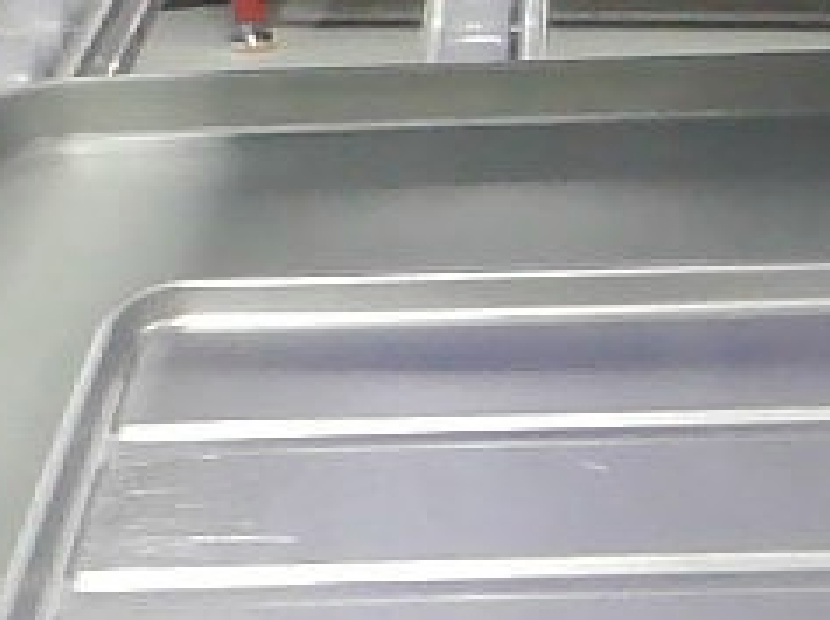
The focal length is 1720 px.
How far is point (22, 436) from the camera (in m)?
0.386
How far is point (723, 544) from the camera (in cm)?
34.7
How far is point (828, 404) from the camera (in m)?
0.384
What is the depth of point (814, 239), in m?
0.442
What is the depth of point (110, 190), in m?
0.475
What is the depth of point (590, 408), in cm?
38.5
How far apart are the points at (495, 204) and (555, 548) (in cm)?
13.7
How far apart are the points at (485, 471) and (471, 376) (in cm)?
3.3
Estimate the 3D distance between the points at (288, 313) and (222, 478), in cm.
5.9
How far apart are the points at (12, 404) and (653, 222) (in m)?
0.165
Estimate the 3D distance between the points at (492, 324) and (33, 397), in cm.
10.8
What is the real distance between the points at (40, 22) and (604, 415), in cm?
28.6
